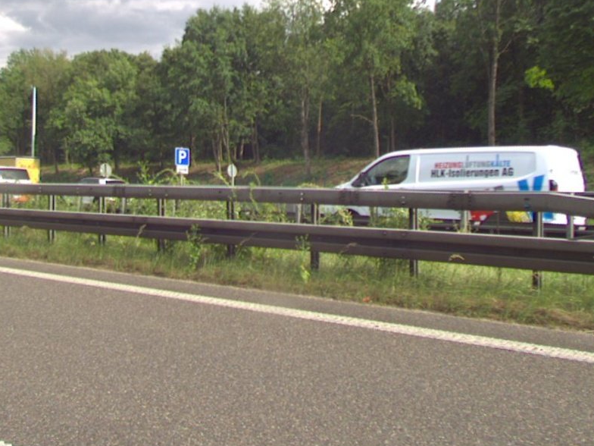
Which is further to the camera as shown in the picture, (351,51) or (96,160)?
(96,160)

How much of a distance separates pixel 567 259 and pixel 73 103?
7006 cm

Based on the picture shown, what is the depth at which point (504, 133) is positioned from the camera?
60.8 meters

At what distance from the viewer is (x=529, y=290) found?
7.85 metres

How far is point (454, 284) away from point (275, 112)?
6383 cm

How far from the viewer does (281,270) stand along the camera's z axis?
356 inches

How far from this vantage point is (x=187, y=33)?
70.7m

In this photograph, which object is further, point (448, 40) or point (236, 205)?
point (448, 40)

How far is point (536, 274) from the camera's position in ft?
28.0

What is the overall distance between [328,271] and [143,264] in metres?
2.54

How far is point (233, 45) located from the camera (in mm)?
69804

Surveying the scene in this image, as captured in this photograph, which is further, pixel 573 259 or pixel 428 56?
pixel 428 56

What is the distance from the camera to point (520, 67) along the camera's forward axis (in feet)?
196

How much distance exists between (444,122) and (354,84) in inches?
777

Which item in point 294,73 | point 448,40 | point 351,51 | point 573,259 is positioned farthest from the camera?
point 448,40

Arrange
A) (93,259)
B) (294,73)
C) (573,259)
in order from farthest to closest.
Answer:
(294,73) > (93,259) > (573,259)

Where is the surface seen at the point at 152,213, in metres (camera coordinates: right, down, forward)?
(-2.28, -0.14, 11.73)

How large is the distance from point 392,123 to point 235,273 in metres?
52.4

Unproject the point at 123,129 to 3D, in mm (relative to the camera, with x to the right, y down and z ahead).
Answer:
(-16998, -8842, 72329)

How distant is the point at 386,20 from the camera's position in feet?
159

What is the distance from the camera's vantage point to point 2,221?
12543 mm

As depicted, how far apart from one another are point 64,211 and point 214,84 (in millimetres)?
54291

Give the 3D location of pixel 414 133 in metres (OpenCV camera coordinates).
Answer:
(10.58, -8.08, 70.51)
